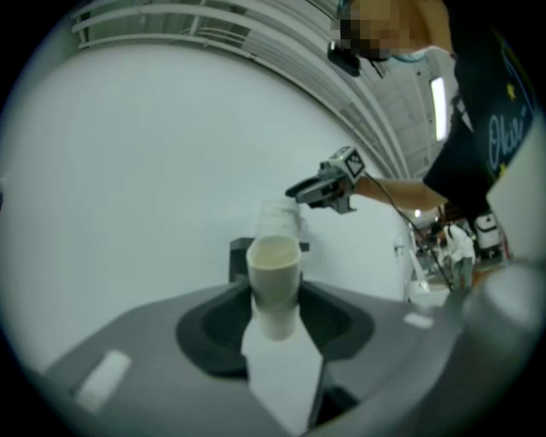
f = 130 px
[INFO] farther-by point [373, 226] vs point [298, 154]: 31.4 cm
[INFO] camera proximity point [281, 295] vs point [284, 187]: point [281, 295]
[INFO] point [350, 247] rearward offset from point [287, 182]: 12.1 cm
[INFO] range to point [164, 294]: 18.9 cm
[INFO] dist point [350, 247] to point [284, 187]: 44.1 cm
